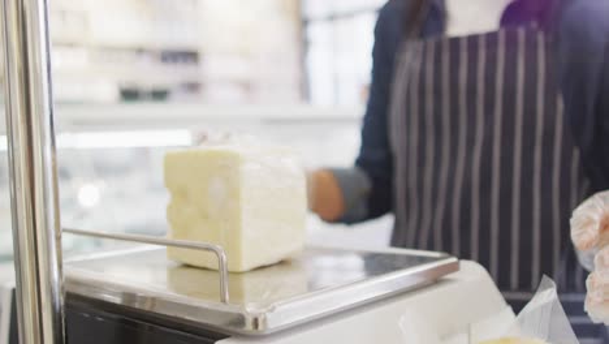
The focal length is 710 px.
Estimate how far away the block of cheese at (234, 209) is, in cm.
59.7
